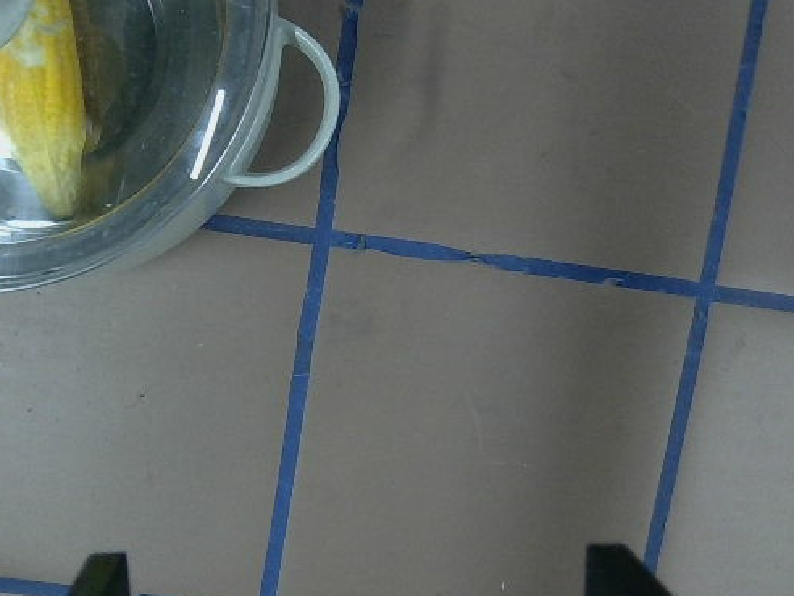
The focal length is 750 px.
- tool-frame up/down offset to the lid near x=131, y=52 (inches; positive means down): -6.2
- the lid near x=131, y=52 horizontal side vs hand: left
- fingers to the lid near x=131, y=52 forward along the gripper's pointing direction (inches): 9.9
